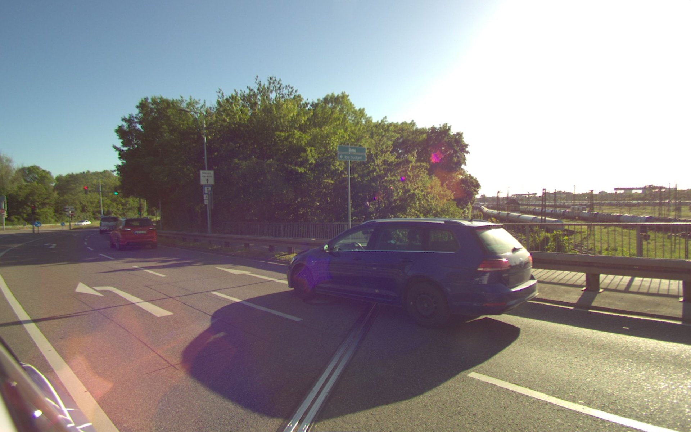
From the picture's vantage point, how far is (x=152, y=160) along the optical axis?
28.2 metres

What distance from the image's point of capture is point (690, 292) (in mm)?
5856

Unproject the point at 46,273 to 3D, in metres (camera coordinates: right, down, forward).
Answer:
(-8.86, 1.71, 10.82)

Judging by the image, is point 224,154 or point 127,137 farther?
point 127,137

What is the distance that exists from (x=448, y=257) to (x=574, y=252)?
138 centimetres

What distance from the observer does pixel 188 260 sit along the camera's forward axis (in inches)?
548

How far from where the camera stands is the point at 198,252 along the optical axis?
17.4m

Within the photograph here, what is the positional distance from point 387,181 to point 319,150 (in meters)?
6.58

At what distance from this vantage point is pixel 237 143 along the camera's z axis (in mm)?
24671

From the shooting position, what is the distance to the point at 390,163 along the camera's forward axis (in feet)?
63.1

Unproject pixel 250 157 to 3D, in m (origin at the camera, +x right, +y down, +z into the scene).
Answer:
(-6.18, -3.85, 24.81)

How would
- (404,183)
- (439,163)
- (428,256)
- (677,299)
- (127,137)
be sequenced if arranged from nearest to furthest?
1. (428,256)
2. (677,299)
3. (404,183)
4. (127,137)
5. (439,163)

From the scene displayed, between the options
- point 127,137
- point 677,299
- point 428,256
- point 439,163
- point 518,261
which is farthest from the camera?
point 439,163

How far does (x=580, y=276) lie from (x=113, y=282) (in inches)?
382

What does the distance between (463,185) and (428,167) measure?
28.1 meters

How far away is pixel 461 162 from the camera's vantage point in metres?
49.1

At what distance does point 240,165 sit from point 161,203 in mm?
21984

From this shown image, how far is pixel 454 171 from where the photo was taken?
49.7m

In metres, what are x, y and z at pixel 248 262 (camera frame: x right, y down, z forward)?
(-3.19, 1.63, 12.47)

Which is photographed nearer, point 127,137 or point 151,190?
point 151,190

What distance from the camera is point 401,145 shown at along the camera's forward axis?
183 ft

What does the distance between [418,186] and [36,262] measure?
18428 millimetres

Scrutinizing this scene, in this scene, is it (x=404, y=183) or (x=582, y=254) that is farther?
(x=404, y=183)
